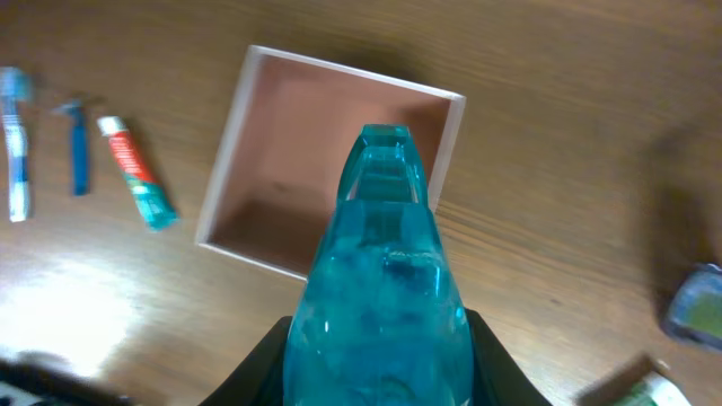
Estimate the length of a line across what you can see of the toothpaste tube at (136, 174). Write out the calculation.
Actual span: about 14.8 cm
Opposite edges: (104, 117), (165, 226)
Apparent span = sqrt((165 - 104)^2 + (226 - 117)^2) = 125 px
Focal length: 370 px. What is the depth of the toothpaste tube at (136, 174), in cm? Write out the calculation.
Distance = focal length * actual span / apparent span = 370 * 14.8 / 125 = 43.8 cm
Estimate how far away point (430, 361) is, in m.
0.079
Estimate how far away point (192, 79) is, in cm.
43.9
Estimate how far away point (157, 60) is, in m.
0.445
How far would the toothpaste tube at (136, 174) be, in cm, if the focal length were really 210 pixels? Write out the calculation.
Distance = focal length * actual span / apparent span = 210 * 14.8 / 125 = 24.9 cm
